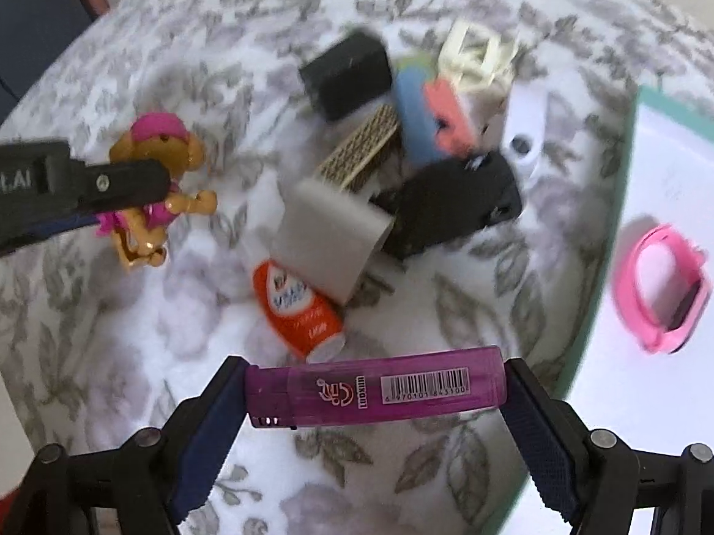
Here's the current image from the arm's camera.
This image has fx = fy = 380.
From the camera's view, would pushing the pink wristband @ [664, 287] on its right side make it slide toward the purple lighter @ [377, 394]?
yes
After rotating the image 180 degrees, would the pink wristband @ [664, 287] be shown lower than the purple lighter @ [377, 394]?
yes
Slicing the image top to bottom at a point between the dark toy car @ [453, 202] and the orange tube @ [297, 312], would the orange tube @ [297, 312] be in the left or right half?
left
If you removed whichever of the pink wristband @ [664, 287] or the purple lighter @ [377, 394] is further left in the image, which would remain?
the pink wristband
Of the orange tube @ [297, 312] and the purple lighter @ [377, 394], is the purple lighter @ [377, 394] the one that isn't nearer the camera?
no
